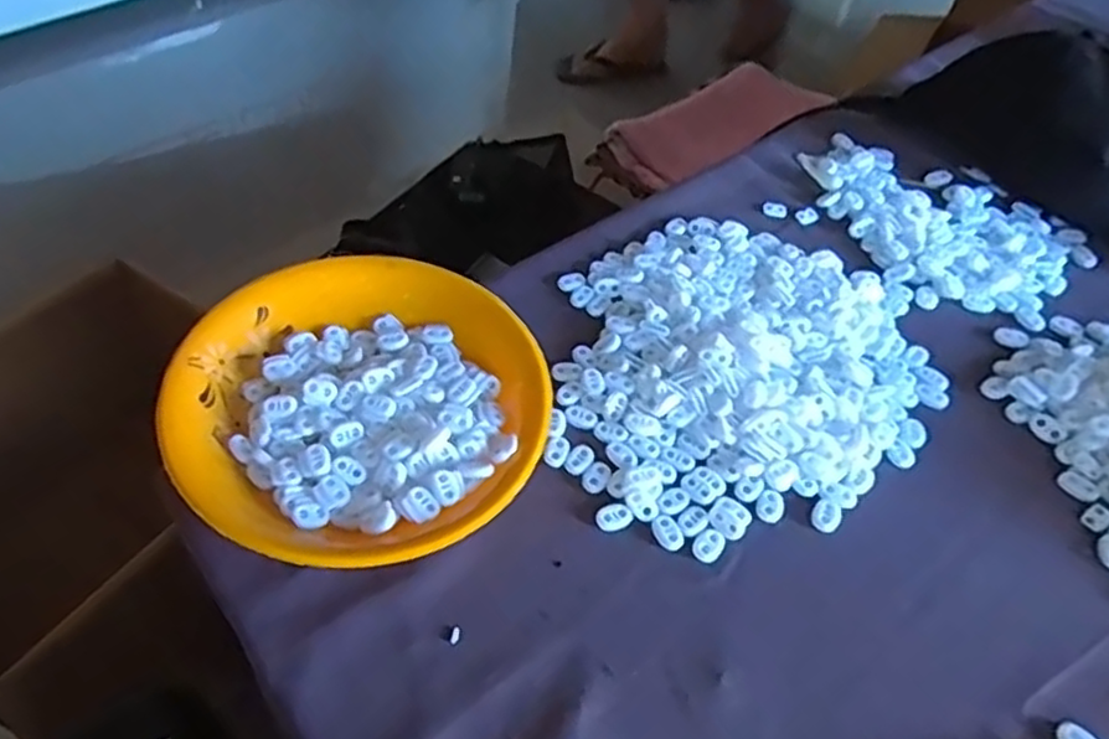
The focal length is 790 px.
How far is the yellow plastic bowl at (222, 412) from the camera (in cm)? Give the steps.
Edge pixels: (154, 412), (552, 412)
Actual span ≈ 26.2 cm
Apparent span = 552 - 154 = 398 px
Depth = focal length * actual span / apparent span = 790 * 26.2 / 398 = 52.0 cm
